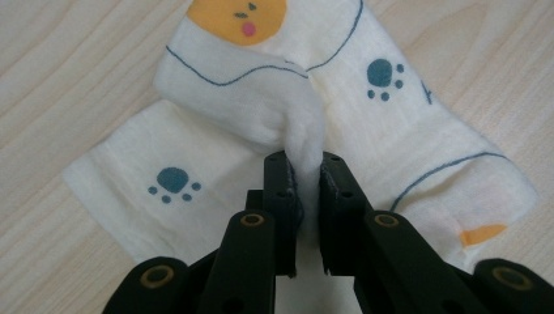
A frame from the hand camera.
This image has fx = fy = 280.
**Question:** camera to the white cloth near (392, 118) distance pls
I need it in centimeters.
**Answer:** The z-distance from the camera to the white cloth near (392, 118) is 9.0 centimeters.

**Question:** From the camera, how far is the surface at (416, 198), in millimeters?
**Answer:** Looking through the camera, the surface at (416, 198) is about 89 millimeters away.

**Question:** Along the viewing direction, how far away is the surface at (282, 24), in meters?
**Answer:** From the viewpoint of this photo, the surface at (282, 24) is 0.091 meters away.

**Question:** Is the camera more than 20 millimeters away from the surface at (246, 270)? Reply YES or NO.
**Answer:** YES

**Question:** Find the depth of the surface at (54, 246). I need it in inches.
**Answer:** Looking through the camera, the surface at (54, 246) is about 4.8 inches away.

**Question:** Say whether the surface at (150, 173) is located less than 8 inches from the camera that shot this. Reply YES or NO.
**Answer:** YES

